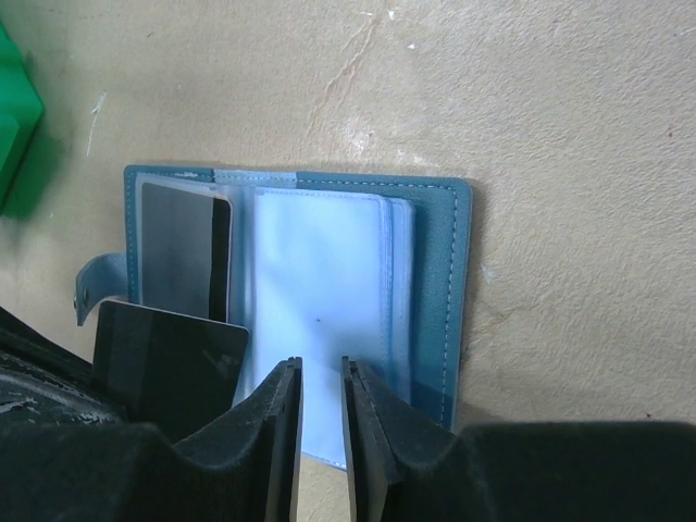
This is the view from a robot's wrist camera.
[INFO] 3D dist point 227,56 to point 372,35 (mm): 62
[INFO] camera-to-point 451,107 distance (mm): 133
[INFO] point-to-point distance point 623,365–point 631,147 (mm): 53
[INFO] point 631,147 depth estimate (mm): 112
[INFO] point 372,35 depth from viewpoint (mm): 143
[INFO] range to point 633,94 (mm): 111
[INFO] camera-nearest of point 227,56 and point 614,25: point 614,25
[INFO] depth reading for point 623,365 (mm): 118
